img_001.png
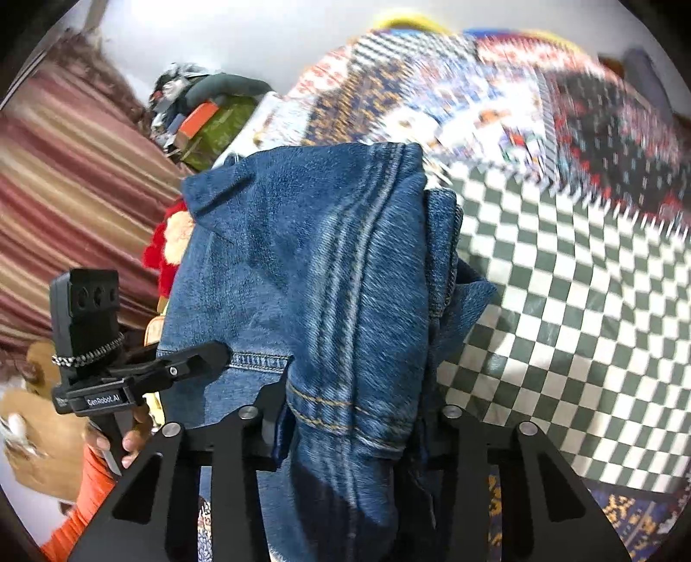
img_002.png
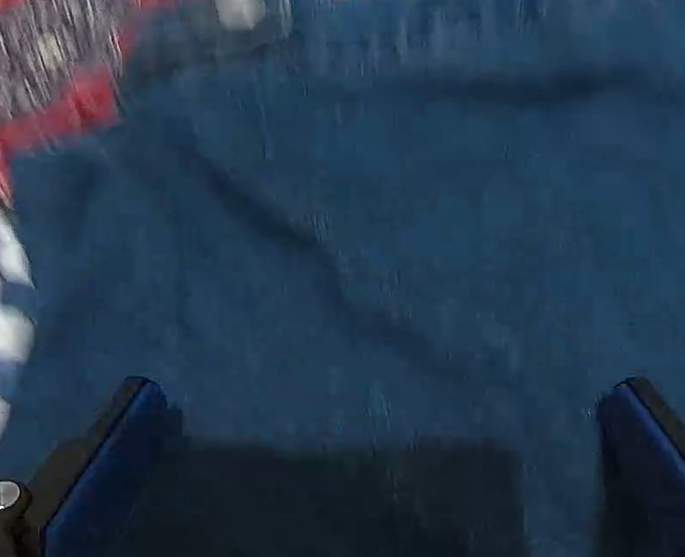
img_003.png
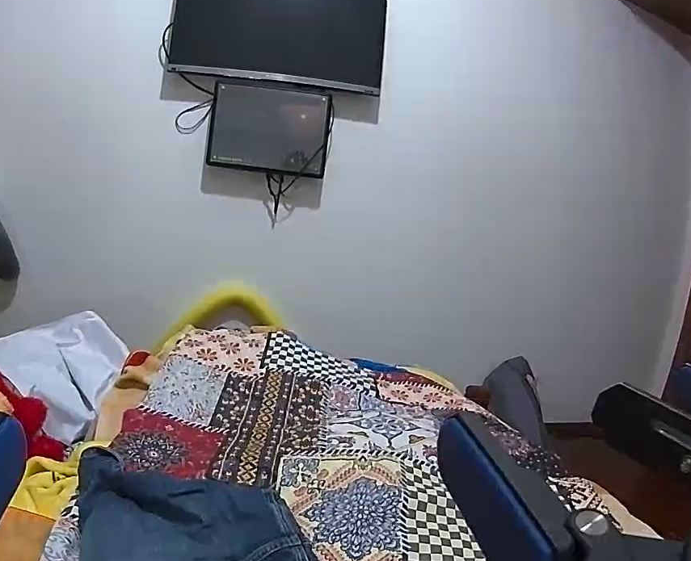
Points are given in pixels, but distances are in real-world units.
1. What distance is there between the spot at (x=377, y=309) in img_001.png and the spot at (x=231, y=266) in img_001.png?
My estimate is 12.5 cm.
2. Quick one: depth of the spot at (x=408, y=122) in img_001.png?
Looks like 22.6 cm.
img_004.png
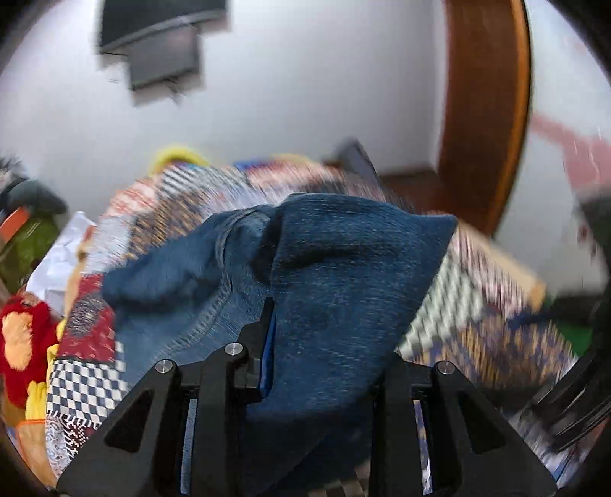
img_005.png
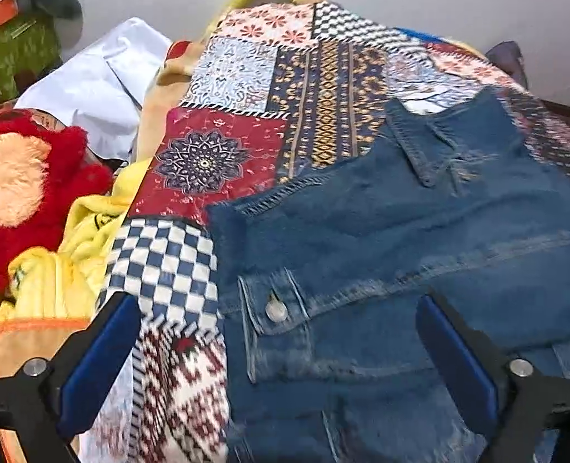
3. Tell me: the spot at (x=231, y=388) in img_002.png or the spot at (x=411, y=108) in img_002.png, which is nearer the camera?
That's the spot at (x=231, y=388) in img_002.png.
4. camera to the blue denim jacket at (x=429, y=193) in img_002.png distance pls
Roughly 14.8 cm.
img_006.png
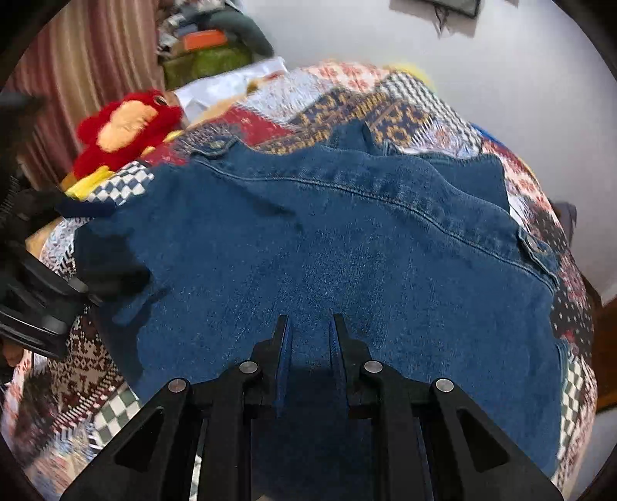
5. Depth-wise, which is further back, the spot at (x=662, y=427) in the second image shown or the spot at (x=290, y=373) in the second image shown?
I think the spot at (x=290, y=373) in the second image shown.
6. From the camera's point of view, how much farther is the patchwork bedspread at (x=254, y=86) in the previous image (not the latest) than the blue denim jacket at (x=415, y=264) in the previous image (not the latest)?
About 20.2 cm further away.
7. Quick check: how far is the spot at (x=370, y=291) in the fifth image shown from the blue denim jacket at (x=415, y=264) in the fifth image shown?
The distance is about 4.5 cm.
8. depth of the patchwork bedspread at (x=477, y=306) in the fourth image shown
It's roughly 25.2 cm from the lens.
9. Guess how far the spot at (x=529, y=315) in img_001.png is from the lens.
Somewhere near 14.0 cm.
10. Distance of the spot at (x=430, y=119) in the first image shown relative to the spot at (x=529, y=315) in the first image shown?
About 19.6 cm.
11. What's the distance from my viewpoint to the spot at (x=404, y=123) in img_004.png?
Its depth is about 159.9 cm.
